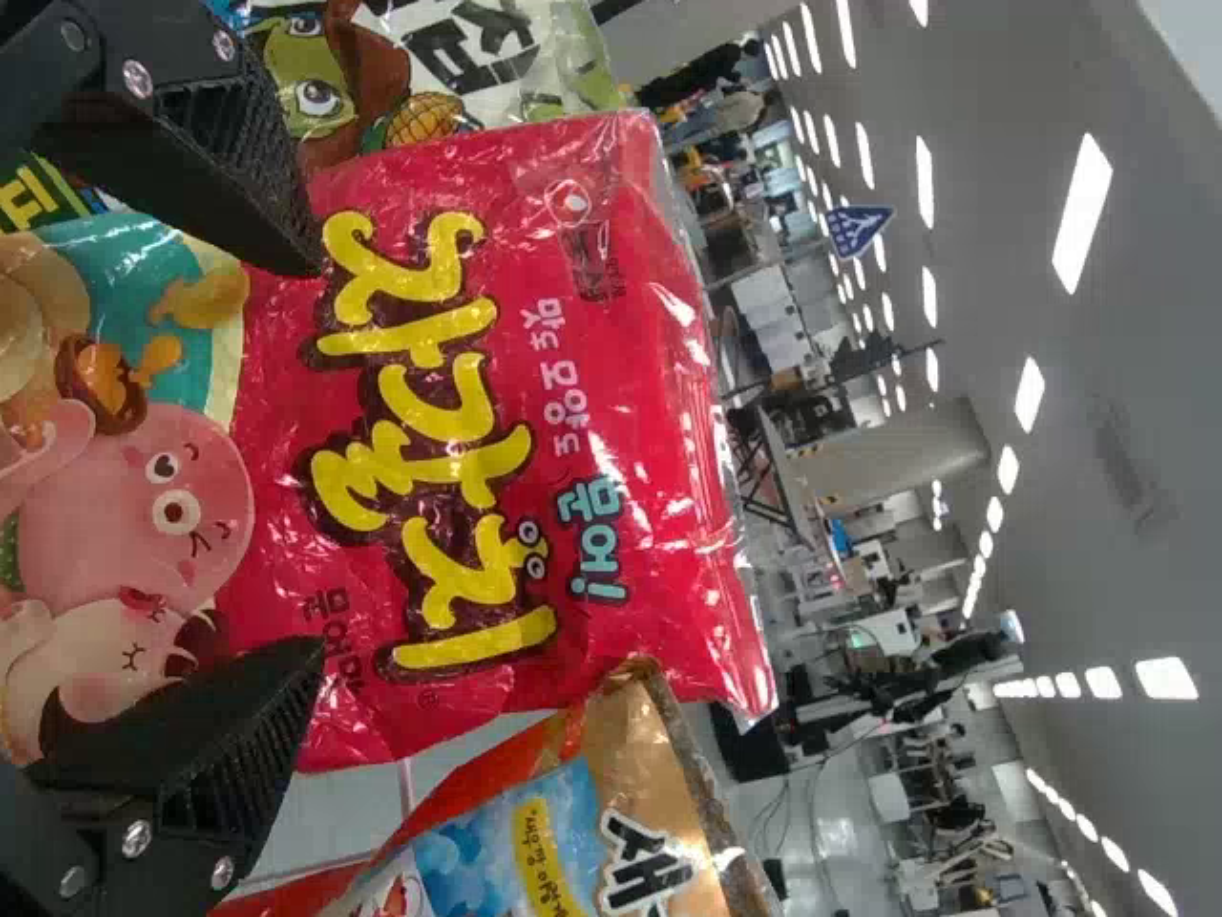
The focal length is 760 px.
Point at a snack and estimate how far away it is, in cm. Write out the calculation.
Location: (430, 457)
Endpoints: (320, 175), (398, 754)
Apparent size = sqrt((398 - 320)^2 + (754 - 175)^2) = 584 px
Physical size ≈ 15.7 cm
Distance from the camera = focal length * physical size / apparent size = 760 * 15.7 / 584 = 20.4 cm
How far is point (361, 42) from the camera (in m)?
0.240
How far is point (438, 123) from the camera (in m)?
0.240
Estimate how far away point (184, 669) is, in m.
0.171
